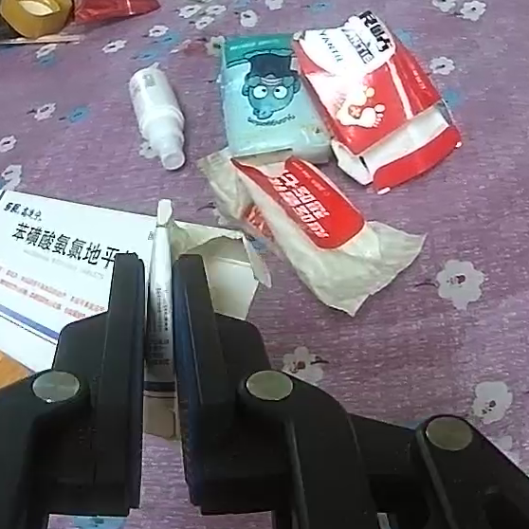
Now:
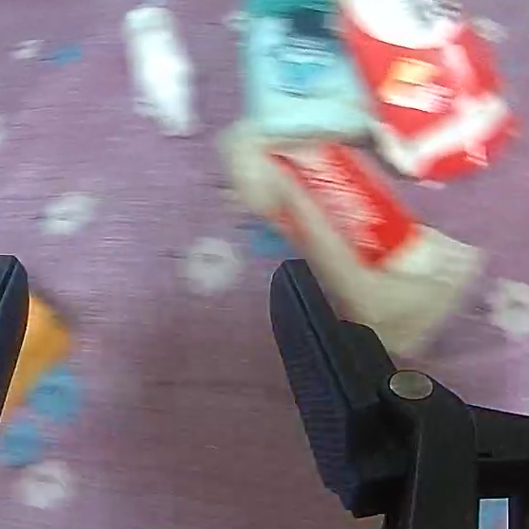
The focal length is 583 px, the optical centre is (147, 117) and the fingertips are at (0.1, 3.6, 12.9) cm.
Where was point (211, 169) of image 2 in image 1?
[201, 193]
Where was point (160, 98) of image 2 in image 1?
[155, 139]
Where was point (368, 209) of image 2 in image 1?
[323, 210]
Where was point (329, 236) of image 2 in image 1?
[290, 234]
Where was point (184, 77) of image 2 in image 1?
[175, 121]
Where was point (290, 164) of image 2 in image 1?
[255, 171]
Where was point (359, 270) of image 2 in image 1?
[315, 259]
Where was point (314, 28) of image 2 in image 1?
[282, 70]
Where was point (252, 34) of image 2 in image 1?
[230, 78]
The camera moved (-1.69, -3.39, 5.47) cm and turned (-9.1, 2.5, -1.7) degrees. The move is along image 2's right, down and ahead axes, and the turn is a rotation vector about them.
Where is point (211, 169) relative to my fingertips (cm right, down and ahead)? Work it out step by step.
In image 1: (201, 193)
Lens distortion: small
Without the rotation = (201, 193) rotated by (9.1, -2.5, 1.7) degrees = (174, 101)
Shift in y = 101 - 169 = -68 px
Pixels from centre = 101 - 117 = -16 px
Depth = (focal length · move down - pixels from centre · move ahead) / shift = (583 · (-3.39) - (-16) · 5.47) / (-68) = (-1976.37 - (-87.52)) / (-68) = -1888.85 / (-68) = 27.8 cm
Right of the camera = (x - centre x) · depth / focal length = (211 - 147) · 27.8 / 583 = 3.1 cm
Down from the camera = (y - centre y) · depth / focal length = (169 - 117) · 27.8 / 583 = 2.5 cm
From the fingertips = (right, down, depth) - fingertips = (3.1, 2.5, 27.8) - (0.1, 3.6, 12.9) = (3.0, -1.1, 14.9) cm
If I closed now, would that point be between the fingertips? no
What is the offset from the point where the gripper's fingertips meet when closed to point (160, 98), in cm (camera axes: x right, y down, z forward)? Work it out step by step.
In image 1: (155, 139)
Lens distortion: small
Without the rotation = (155, 139) rotated by (9.1, -2.5, 1.7) degrees = (130, 46)
Shift in y = 46 - 98 = -52 px
Pixels from centre = 46 - 117 = -71 px
Depth = (focal length · move down - pixels from centre · move ahead) / shift = (583 · (-3.39) - (-71) · 5.47) / (-52) = (-1976.37 - (-388.37)) / (-52) = -1588 / (-52) = 30.5 cm
Right of the camera = (x - centre x) · depth / focal length = (160 - 147) · 30.5 / 583 = 0.7 cm
Down from the camera = (y - centre y) · depth / focal length = (98 - 117) · 30.5 / 583 = -1.0 cm
From the fingertips = (right, down, depth) - fingertips = (0.7, -1.0, 30.5) - (0.1, 3.6, 12.9) = (0.6, -4.6, 17.6) cm
If I closed now, would that point be between the fingertips? no
